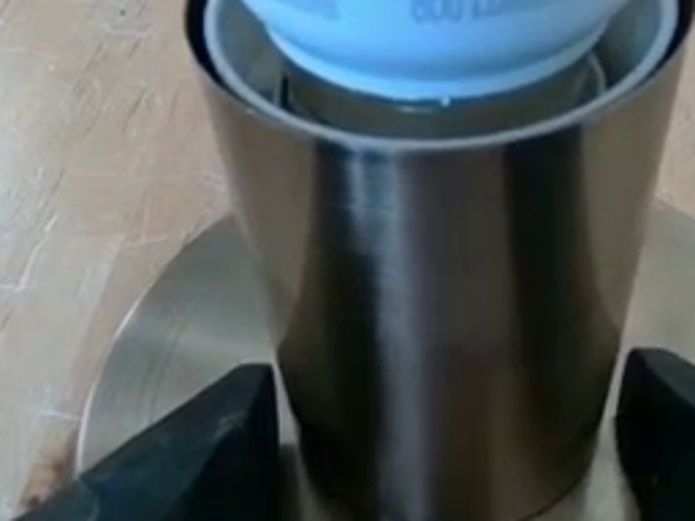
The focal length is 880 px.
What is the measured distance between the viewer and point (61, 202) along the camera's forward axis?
0.16 m

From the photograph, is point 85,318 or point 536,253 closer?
point 536,253

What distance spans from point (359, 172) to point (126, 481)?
0.03 metres

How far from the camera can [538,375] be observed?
0.08 m

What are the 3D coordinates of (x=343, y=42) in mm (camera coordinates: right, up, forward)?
(0, 16, 63)

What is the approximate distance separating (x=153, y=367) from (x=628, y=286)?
0.233 ft

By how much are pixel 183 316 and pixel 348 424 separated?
1.97 inches

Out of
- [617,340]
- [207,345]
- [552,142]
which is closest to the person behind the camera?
[552,142]

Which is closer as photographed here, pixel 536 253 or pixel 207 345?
pixel 536 253

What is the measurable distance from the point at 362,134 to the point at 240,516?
1.59 inches

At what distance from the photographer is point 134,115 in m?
0.18

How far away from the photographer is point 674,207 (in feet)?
0.48

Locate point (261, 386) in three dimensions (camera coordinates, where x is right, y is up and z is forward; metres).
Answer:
(-0.009, -0.014, 0.097)

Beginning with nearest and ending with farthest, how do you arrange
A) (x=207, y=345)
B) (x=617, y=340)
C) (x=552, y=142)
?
(x=552, y=142)
(x=617, y=340)
(x=207, y=345)

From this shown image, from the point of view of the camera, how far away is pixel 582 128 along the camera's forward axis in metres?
0.06

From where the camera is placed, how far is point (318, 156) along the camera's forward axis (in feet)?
0.22

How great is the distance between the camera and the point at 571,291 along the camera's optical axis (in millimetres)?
77

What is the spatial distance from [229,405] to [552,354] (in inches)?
1.30

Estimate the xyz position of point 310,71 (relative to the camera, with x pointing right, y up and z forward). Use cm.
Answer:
(-0.3, 1.5, 6.8)

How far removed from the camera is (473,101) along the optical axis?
0.07 meters

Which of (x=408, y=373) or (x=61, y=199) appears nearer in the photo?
(x=408, y=373)

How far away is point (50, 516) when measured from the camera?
0.07 meters
